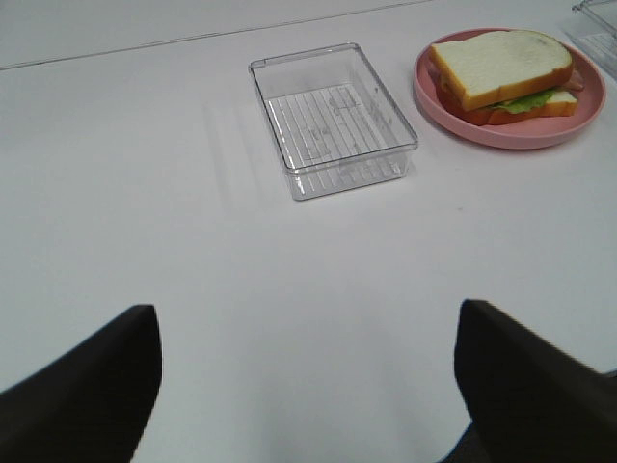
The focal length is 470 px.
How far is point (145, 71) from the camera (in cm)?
62.8
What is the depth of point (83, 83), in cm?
61.4
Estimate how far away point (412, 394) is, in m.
0.349
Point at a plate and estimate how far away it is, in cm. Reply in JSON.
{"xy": [541, 132], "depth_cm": 52.0}
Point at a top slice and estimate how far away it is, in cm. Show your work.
Location: (489, 68)
Endpoints: (444, 79), (563, 47)
Apparent span = √((563 − 444)² + (79 − 47)²) = 123 px
True span ≈ 14.1 cm
Depth = focal length × true span ÷ apparent span = 470 × 14.1 ÷ 123 = 53.9 cm
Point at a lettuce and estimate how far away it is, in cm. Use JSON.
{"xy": [525, 103], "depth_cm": 52.2}
